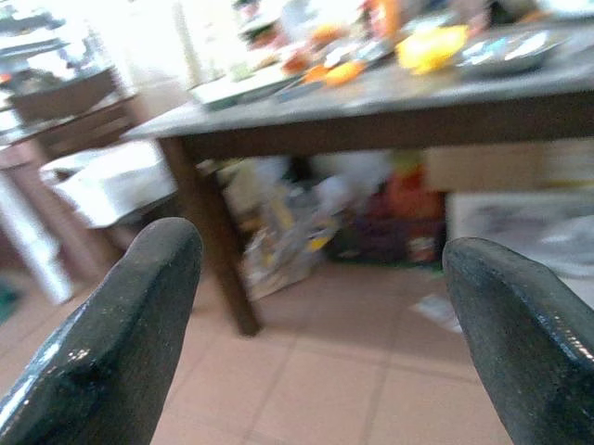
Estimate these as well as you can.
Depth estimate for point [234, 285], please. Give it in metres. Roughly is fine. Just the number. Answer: 1.10
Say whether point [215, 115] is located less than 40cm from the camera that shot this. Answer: No
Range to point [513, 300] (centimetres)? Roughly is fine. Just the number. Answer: 7
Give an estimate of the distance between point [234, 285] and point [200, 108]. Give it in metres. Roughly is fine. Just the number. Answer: 0.50
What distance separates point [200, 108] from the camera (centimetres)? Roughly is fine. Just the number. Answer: 91
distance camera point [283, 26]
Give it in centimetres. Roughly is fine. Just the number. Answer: 122
